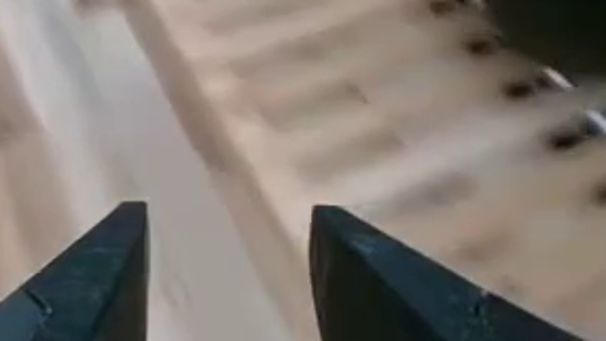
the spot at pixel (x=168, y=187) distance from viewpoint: 46 centimetres
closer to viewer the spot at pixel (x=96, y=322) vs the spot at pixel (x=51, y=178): The spot at pixel (x=96, y=322)
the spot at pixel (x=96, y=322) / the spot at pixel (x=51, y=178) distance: 42 centimetres
